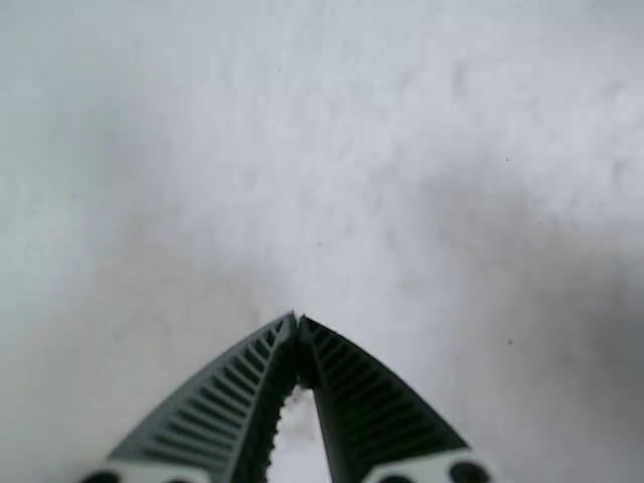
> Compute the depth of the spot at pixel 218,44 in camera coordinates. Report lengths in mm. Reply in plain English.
That's 190mm.
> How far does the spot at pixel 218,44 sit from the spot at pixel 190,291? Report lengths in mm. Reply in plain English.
Around 102mm.
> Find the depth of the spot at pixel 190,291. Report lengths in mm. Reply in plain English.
Approximately 172mm.
